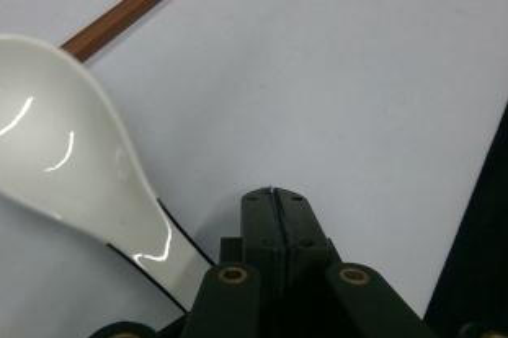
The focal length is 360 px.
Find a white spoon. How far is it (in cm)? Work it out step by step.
Location: (31, 129)
Endpoints: (47, 215), (113, 110)
Size in pixels = sqrt((113 - 47)^2 + (215 - 110)^2) = 124 px
Physical size ≈ 3.0 cm
Depth = focal length * physical size / size in pixels = 360 * 3.0 / 124 = 8.7 cm
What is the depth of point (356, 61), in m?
0.134
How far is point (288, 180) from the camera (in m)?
0.117
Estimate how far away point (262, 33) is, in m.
0.134
